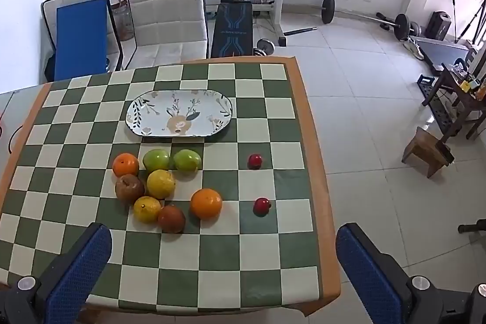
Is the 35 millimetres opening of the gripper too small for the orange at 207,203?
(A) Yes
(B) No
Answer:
(A) Yes
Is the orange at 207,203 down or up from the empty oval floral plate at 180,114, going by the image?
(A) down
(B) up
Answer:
(A) down
